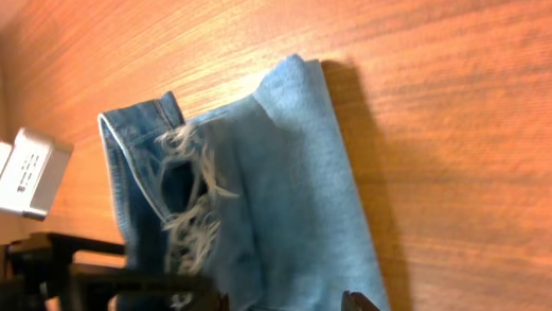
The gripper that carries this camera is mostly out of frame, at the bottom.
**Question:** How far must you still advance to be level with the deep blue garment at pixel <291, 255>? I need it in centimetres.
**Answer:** 15.1 centimetres

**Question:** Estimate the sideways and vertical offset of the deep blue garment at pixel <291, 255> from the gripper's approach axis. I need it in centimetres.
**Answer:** Right: 0.4 centimetres, down: 9.5 centimetres

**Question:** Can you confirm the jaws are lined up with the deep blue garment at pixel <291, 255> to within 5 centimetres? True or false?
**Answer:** False

